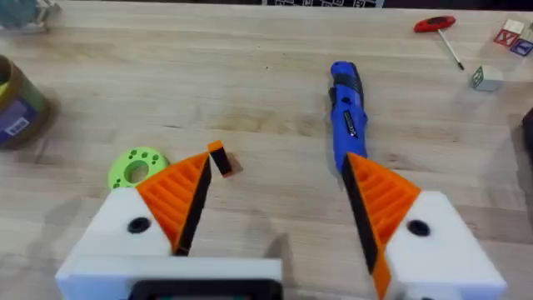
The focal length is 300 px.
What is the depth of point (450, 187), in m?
0.444
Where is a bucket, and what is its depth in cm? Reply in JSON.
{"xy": [17, 103], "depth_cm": 48.2}
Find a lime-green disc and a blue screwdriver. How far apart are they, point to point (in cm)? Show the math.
Lime-green disc: pixel (135, 167), depth ≈ 48.5 cm
Blue screwdriver: pixel (349, 112), depth ≈ 46.4 cm
Difference across the image ≈ 34.6 cm
Depth difference = 48.5 − 46.4 = 2.1 cm
Total distance = √(difference across the image² + depth difference²) = √(34.6² + 2.1²) = 34.7 cm
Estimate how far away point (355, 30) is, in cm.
60.1
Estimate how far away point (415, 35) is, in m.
0.584
